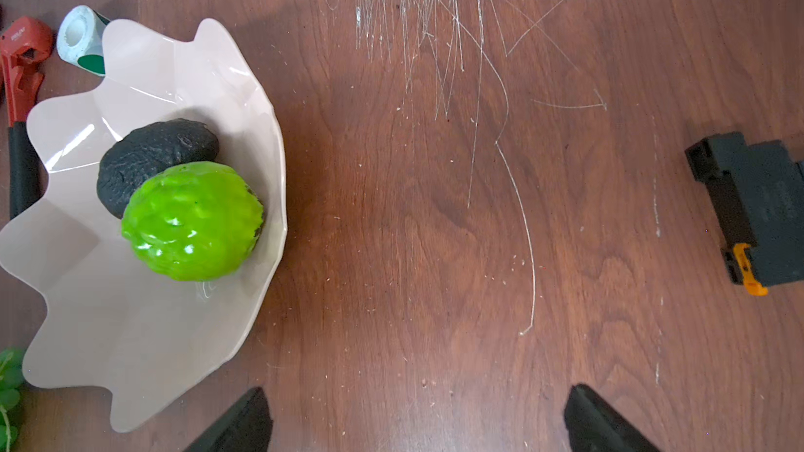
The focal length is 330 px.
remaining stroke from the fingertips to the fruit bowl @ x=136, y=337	11.4 centimeters
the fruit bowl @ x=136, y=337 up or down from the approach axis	Down
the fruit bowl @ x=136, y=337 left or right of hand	Left
